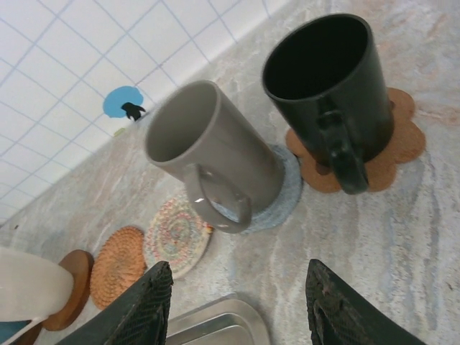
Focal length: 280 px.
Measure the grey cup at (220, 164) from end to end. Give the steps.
Actual size ~ 13.5 cm
Edge pixels: (164, 102), (262, 210)
Size in pixels = sqrt((262 - 164)**2 + (210 - 102)**2) = 146 px
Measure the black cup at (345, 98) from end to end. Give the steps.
Actual size ~ 11.9 cm
Edge pixels: (296, 29), (382, 149)
Size in pixels = sqrt((382 - 296)**2 + (149 - 29)**2) = 148 px
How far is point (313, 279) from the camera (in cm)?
9.3
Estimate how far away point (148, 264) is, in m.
0.33
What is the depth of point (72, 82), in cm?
50.7
